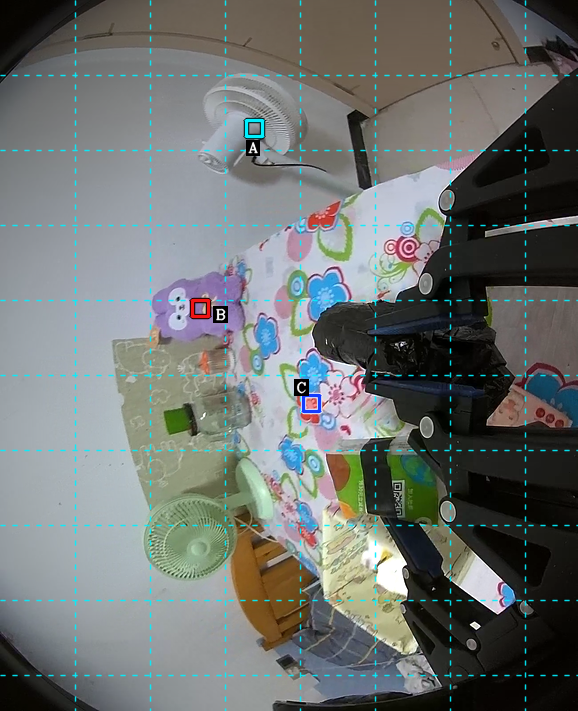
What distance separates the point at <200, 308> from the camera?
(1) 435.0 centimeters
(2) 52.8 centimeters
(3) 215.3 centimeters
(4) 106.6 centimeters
2
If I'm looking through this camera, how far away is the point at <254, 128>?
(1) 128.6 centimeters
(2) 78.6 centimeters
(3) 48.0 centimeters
3
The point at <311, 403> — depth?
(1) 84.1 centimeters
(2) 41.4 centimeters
2
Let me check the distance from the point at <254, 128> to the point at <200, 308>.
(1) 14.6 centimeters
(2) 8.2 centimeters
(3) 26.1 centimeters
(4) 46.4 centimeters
4
